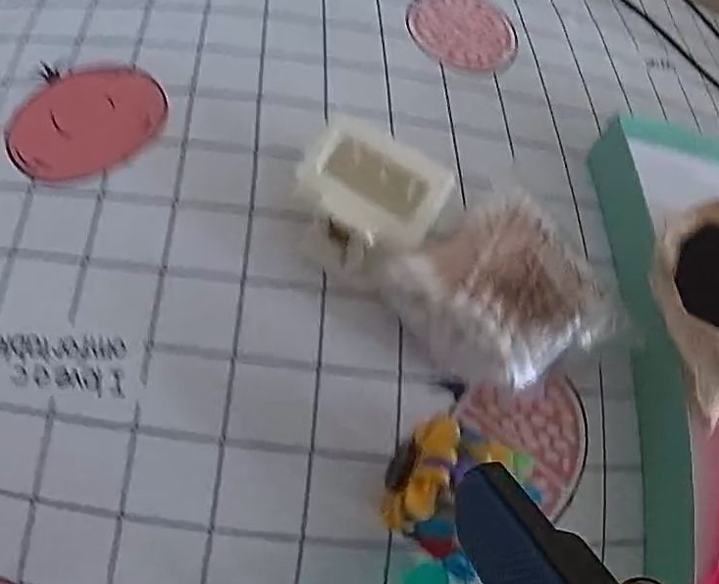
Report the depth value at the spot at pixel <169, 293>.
202mm.
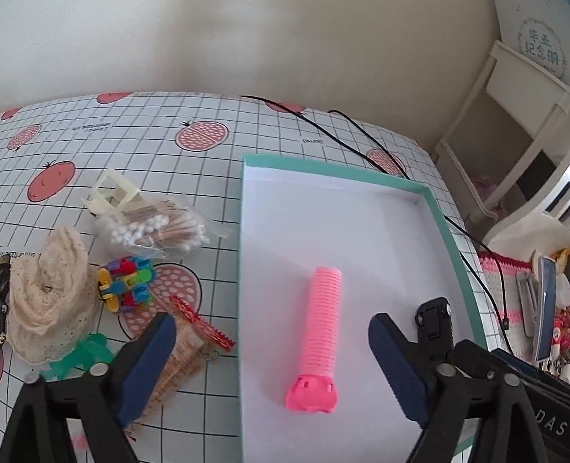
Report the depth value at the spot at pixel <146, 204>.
190mm.
